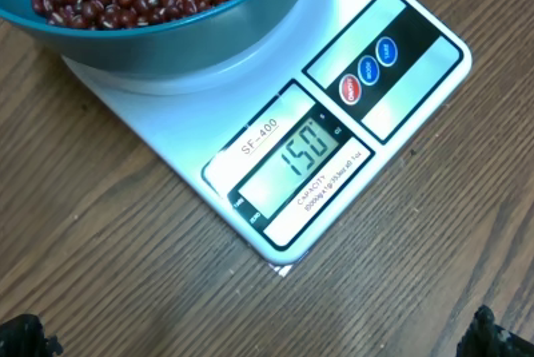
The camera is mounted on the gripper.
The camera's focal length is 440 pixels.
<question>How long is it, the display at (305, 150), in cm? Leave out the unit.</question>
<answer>5.1</answer>
